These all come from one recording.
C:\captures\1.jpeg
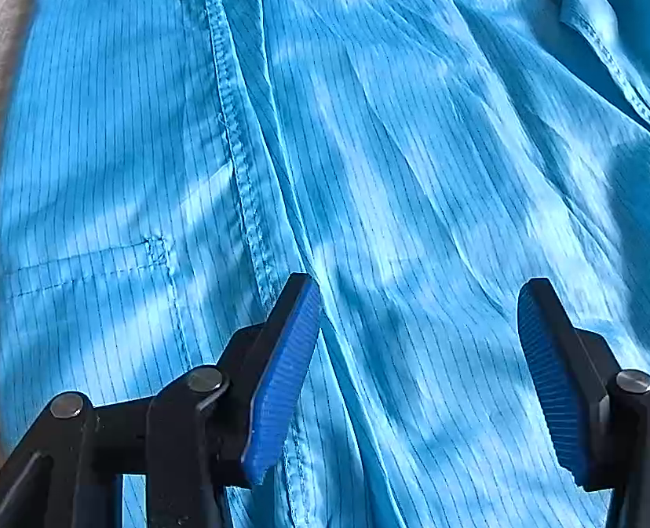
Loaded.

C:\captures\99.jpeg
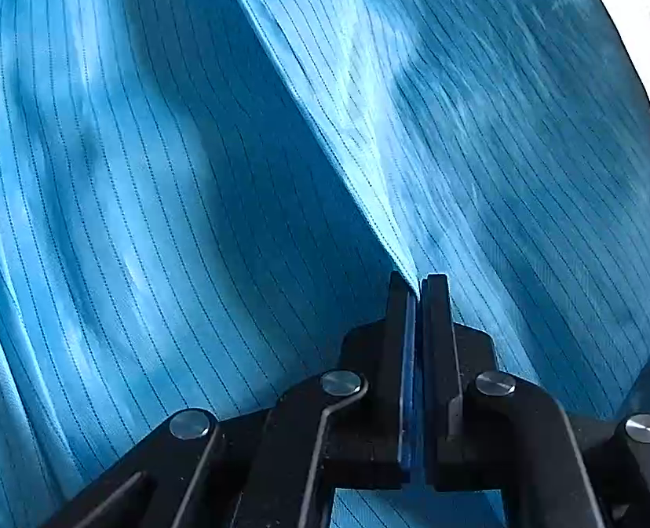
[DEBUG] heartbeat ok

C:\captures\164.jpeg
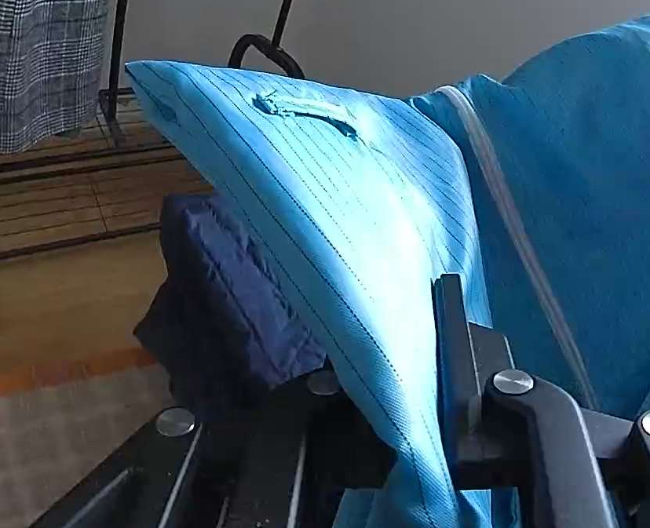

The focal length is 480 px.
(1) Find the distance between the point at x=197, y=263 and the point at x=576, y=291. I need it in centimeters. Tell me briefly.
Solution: Around 20 cm, point to point.
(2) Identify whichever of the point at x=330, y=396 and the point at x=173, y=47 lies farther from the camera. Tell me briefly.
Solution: Looks like the point at x=173, y=47.
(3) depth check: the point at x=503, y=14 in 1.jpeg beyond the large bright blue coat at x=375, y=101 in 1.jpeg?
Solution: yes
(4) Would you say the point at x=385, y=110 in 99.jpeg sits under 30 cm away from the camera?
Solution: yes
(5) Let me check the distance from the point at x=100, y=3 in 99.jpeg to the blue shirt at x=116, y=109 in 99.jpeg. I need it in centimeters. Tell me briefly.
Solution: Estimated: 4 cm.
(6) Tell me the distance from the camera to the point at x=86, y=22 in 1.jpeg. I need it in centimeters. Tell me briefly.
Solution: I'd say 27 cm.
